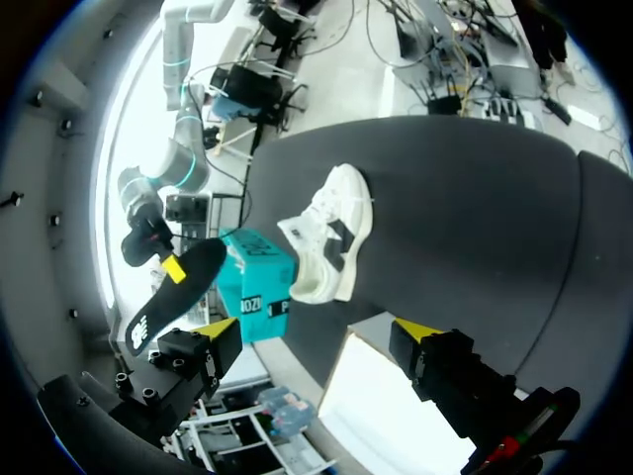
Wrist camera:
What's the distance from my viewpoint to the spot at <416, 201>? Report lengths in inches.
12.4
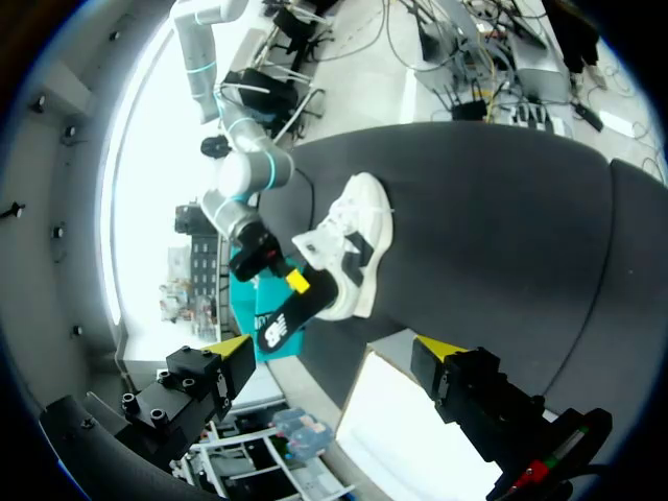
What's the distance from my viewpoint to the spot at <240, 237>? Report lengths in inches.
16.8
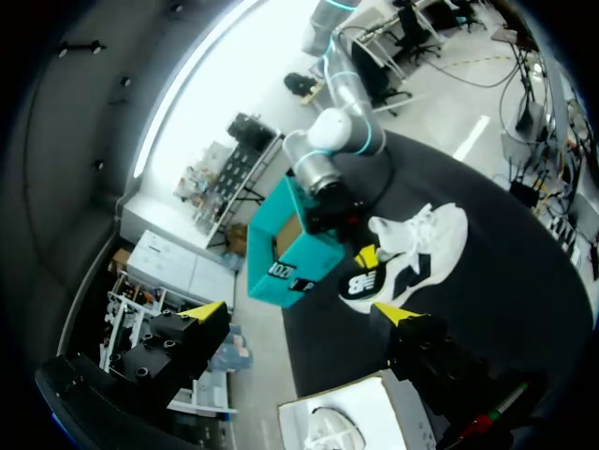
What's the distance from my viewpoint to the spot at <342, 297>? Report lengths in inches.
13.6
